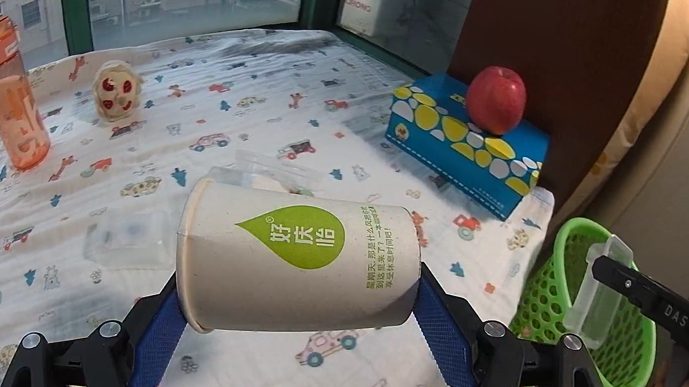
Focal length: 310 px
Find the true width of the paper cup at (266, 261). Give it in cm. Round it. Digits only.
5
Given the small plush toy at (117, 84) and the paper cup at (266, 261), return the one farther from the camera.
small plush toy
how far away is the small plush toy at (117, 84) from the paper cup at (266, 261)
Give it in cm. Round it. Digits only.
40
